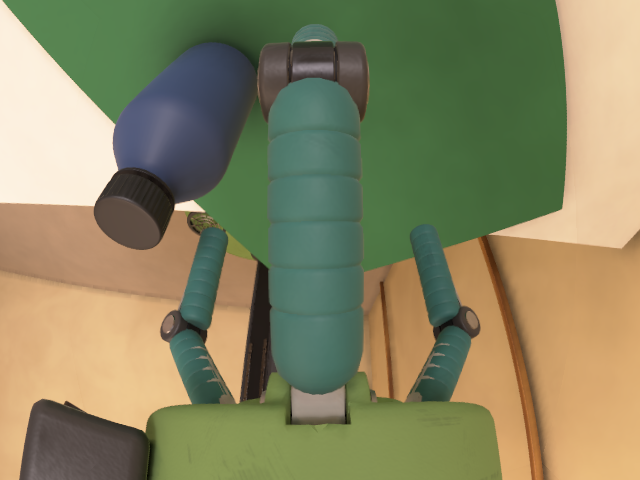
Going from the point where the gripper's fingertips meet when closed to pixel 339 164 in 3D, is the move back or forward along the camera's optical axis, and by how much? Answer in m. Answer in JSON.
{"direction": "back", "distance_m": 0.090}

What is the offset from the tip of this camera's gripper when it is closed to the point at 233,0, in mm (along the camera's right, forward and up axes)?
(-46, 7, 106)

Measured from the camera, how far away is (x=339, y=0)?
140mm

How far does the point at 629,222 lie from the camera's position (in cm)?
28.3

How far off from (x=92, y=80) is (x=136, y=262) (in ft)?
5.666

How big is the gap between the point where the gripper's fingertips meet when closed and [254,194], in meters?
0.132

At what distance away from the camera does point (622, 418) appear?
0.277m

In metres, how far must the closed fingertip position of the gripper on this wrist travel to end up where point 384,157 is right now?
0.109

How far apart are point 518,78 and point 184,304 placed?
22.7 cm

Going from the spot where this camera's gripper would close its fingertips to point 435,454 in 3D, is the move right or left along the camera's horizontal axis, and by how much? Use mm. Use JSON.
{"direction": "right", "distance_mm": 17}

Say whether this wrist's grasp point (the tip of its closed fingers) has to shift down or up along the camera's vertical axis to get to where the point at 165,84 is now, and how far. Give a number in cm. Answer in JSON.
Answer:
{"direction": "up", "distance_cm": 4.2}

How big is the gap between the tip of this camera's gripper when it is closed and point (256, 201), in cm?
13.7

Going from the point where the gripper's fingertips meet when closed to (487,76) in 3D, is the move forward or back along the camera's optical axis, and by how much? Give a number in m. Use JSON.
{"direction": "forward", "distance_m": 0.037}

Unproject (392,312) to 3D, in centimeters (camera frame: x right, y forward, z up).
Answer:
(35.1, 153.1, -35.1)

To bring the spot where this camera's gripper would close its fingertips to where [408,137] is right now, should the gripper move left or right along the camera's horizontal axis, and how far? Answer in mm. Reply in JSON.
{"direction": "right", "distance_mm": 61}

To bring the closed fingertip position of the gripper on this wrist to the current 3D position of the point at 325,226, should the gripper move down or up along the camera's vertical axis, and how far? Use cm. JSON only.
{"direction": "down", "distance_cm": 2.1}

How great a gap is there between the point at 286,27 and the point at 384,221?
174mm

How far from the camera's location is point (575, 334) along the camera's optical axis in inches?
16.70

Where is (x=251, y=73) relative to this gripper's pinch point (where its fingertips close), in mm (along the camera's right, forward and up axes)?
(-37, 32, 70)

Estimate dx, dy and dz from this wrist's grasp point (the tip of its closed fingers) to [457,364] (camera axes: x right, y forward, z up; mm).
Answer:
(49, -30, -65)
